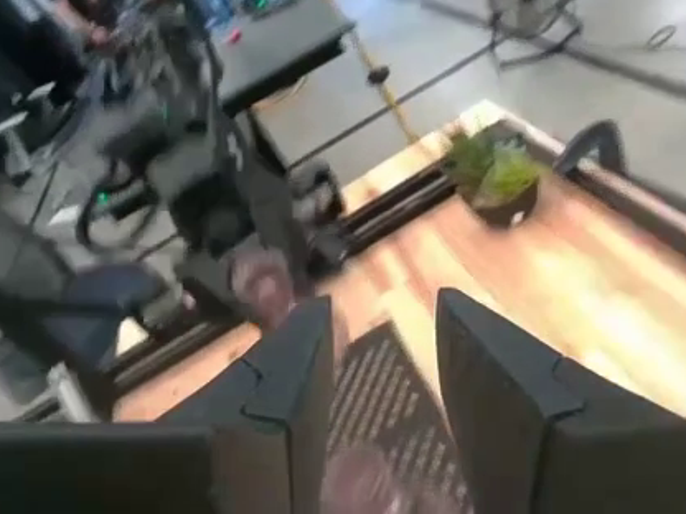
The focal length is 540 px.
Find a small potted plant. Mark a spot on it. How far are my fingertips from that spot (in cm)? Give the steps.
Where the fingertips would meet: pixel (388, 311), depth ~ 10.9 cm
Small potted plant: pixel (493, 170), depth ~ 67.4 cm
Forward = object depth - fingertip depth = 67.4 - 10.9 = 56.5 cm
Right of the fingertips ~ 18.7 cm
Down from the fingertips ~ -8.2 cm
Straight-line distance = sqrt(forward**2 + right**2 + down**2) = sqrt(56.5**2 + 18.7**2 + (-8.2)**2) = 60.1 cm
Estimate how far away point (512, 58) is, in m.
2.824
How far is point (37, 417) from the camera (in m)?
0.840
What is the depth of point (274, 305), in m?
0.357
